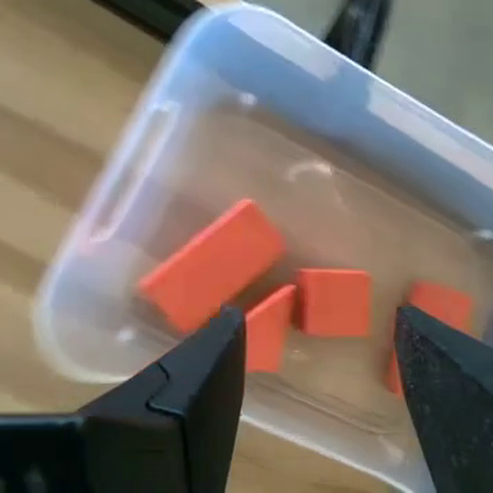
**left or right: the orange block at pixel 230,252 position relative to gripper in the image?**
Left.

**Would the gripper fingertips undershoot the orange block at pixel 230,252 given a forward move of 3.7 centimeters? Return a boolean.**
True

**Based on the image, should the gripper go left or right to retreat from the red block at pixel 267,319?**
Right.

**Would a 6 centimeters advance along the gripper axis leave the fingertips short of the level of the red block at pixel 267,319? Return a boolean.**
True

